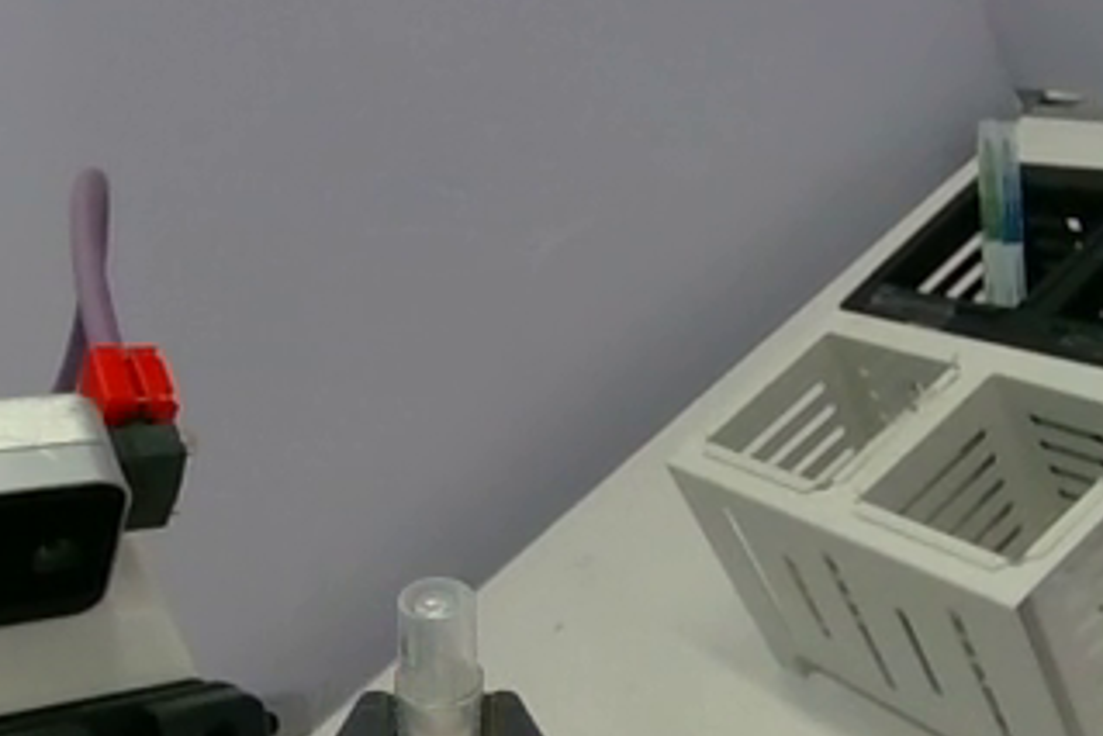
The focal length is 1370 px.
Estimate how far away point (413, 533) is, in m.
0.848
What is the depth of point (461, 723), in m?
0.134
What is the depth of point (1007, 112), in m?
0.953
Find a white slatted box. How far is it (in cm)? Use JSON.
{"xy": [1007, 568], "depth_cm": 43.2}
